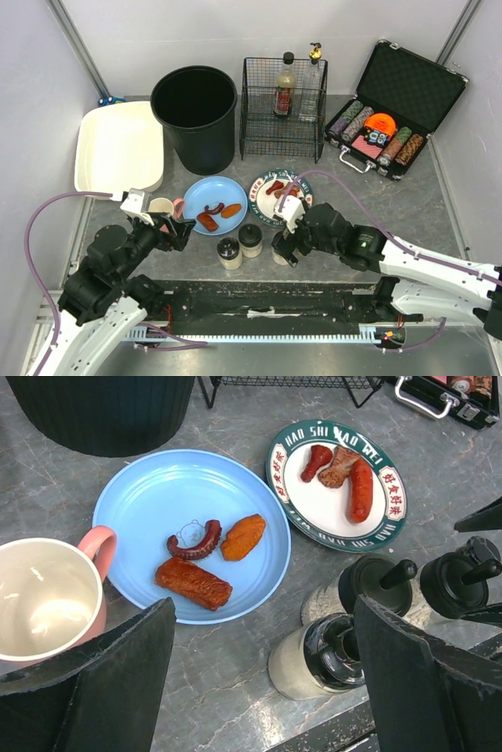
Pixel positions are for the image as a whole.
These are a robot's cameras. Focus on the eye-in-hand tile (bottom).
what's the side-to-side gap from the fingers to the cup near <26, 601>
No need to be exact.
Answer: 188 millimeters to the left
Whether the blue plate near <153, 509> is to the gripper's right.
Answer: No
Tell me how much farther the gripper must advance to line up with the blue plate near <153, 509>. No need to be exact.
Answer: Approx. 206 millimeters
the depth at the cup near <26, 601>? No need to be exact.
Answer: Approx. 281 millimeters
